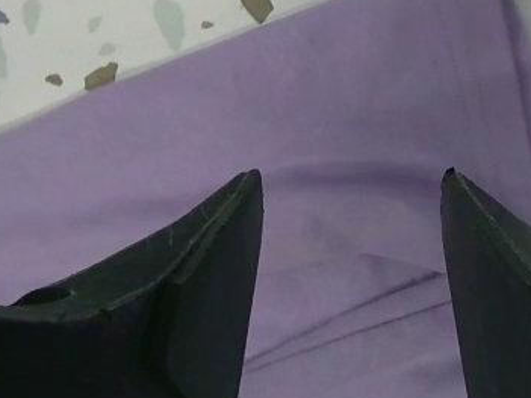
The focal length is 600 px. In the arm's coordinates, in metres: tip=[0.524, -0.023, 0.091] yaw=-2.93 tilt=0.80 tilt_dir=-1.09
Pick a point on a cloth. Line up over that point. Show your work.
Cloth: at (406, 79)
Where the gripper would land: (404, 142)
Error right in the image ≈ 0.001 m
Error up in the image ≈ 0.023 m
Image right, in the arm's axes = (cos(yaw), sin(yaw)) = (cos(-2.93), sin(-2.93)) = (-0.978, -0.210)
Image up, in the arm's axes = (-sin(yaw), cos(yaw)) = (0.210, -0.978)
Move = error right * image right + error up * image up = 0.001 * (-0.978, -0.210) + 0.023 * (0.210, -0.978) = (0.004, -0.023) m
Target = tip + move = (0.524, -0.023) + (0.004, -0.023) = (0.528, -0.046) m
Length of the move = sqrt(0.004^2 + (-0.023)^2) = 0.023 m
Lined up before moving (within 0.02 m)? 0.023 >= 0.02, so no
